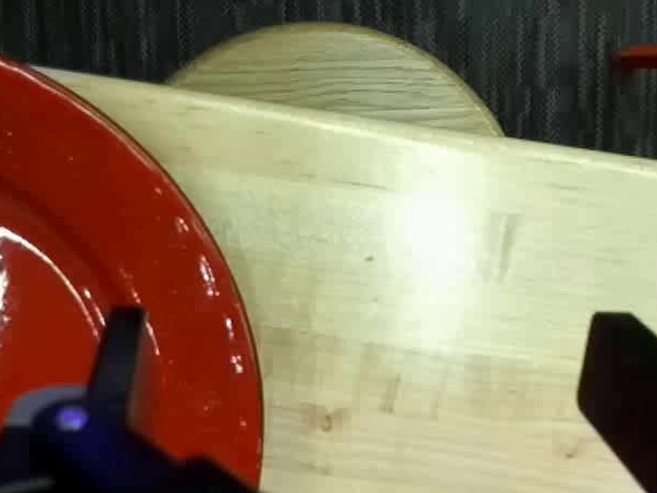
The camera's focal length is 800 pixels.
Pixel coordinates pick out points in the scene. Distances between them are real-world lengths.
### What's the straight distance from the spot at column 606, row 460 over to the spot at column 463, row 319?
78 millimeters

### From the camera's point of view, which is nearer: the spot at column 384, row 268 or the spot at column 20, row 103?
the spot at column 20, row 103

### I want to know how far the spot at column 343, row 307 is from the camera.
290 millimeters

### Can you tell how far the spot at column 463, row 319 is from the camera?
298 millimeters

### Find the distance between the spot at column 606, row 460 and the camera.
314 millimeters

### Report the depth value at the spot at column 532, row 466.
310 millimeters

